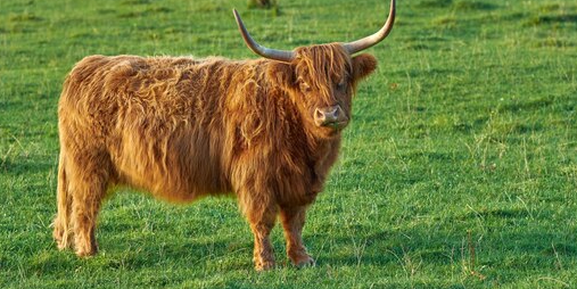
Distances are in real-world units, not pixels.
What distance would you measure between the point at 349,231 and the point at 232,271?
3.49 feet

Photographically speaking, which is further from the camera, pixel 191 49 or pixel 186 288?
pixel 191 49

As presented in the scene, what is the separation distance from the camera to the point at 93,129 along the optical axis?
24.2ft

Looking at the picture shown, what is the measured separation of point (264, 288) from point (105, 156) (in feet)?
5.54

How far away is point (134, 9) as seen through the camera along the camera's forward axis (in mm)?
18149

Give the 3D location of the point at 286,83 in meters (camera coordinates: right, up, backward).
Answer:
(-0.01, 0.36, -6.85)

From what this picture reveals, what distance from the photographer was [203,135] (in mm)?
7080

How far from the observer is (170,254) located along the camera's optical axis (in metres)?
7.20

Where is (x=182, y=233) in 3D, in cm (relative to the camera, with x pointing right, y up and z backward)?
(-70, -59, -767)

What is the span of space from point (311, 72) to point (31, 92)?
6.40 meters

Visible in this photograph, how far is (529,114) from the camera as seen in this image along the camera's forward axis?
35.8 feet

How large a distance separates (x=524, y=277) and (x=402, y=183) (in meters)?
2.38

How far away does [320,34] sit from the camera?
15.3 m

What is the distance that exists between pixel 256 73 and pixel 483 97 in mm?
5006

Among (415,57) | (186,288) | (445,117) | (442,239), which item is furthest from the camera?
(415,57)

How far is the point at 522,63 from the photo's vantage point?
43.2ft

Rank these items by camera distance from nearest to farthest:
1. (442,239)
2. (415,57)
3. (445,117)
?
(442,239) < (445,117) < (415,57)

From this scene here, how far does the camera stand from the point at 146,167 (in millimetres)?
7201

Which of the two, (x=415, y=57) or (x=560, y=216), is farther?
(x=415, y=57)

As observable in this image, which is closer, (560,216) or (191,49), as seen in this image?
(560,216)

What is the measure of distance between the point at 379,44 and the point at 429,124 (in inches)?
172

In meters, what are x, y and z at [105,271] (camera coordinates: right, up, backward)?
(-1.08, -0.75, -6.80)

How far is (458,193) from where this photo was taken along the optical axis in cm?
845
